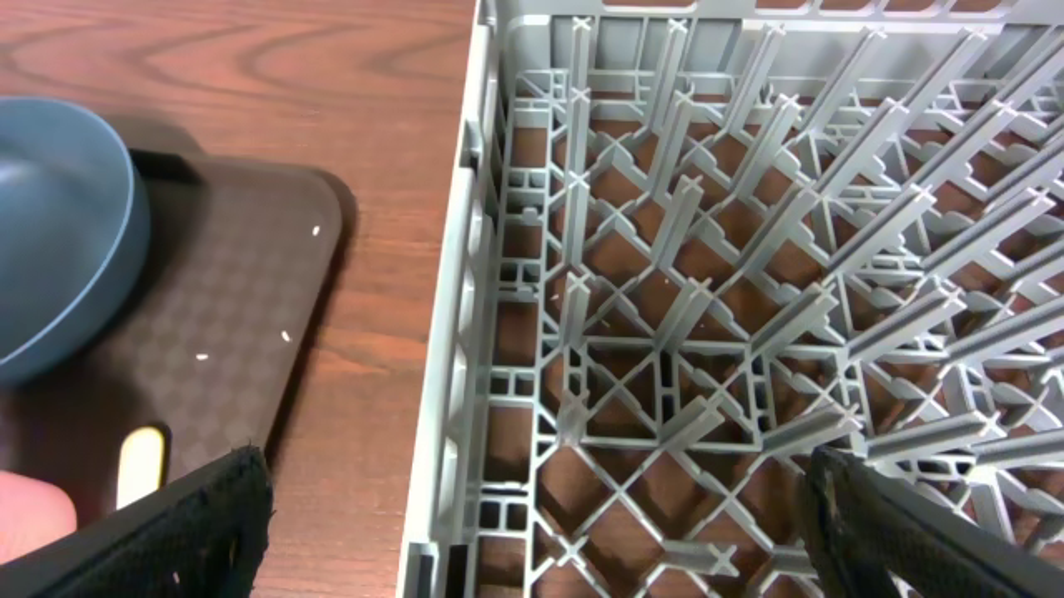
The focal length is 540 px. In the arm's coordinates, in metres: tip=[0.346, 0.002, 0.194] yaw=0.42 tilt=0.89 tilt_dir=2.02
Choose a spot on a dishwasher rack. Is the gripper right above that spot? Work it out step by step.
Dishwasher rack: pixel (667, 333)
Going straight down, the gripper lands at: (542, 537)
Error right in the picture ≈ 0.065 m
Error up in the picture ≈ 0.096 m
Picture right, in the arm's axes = (cos(yaw), sin(yaw)) = (cos(0.42), sin(0.42)) = (0.913, 0.408)
Picture up, in the arm's axes = (-sin(yaw), cos(yaw)) = (-0.408, 0.913)
Move = error right · picture right + error up · picture up = 0.065 · (0.913, 0.408) + 0.096 · (-0.408, 0.913) = (0.020, 0.114) m
Goal = tip + move = (0.346, 0.002) + (0.020, 0.114) = (0.366, 0.116) m
Distance to move = √(0.020² + 0.114²) = 0.116 m
Lined up (within 0.02 m)? 0.116 ≥ 0.02, so no
